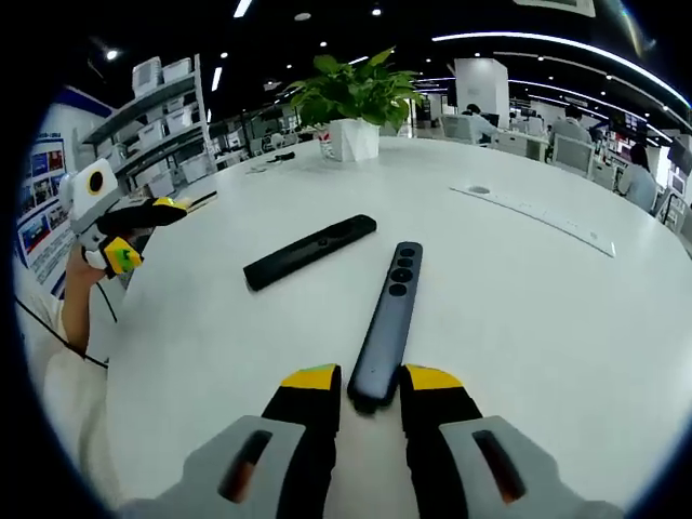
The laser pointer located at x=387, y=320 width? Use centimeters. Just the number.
2.4
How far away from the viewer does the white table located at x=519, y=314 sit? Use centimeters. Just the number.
14.1
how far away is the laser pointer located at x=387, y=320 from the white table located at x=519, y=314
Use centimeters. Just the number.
10.2
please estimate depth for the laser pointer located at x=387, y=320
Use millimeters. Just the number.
139
